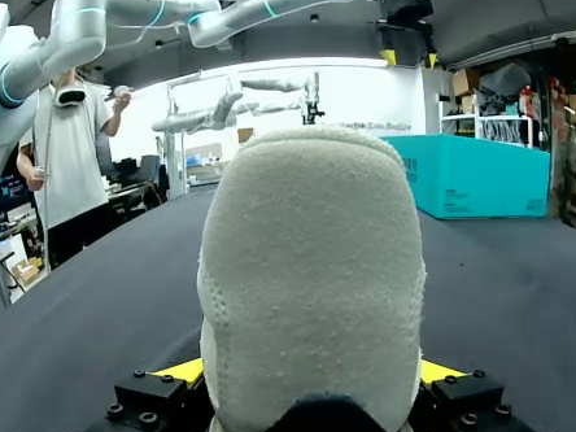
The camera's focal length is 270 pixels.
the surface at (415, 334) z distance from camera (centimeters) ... 6.3
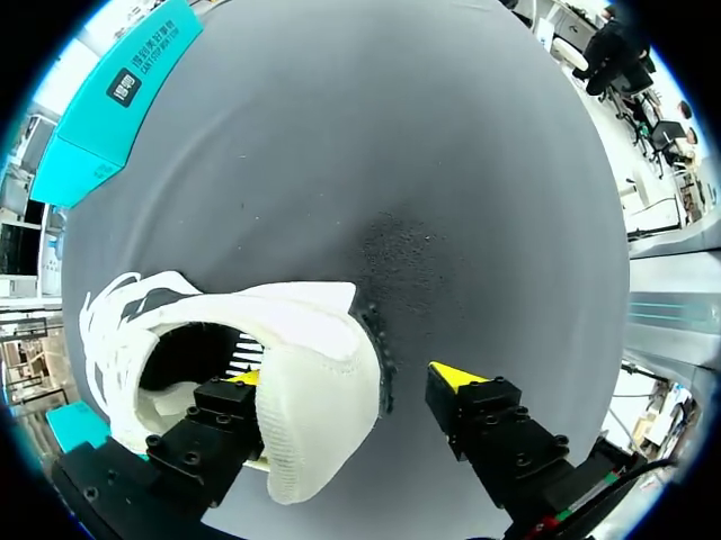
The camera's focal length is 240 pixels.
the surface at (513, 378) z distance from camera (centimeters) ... 15.2
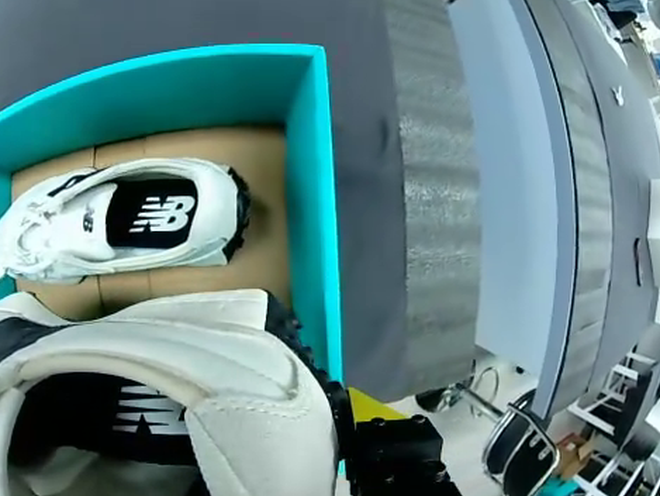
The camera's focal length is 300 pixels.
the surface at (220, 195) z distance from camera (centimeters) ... 17.0
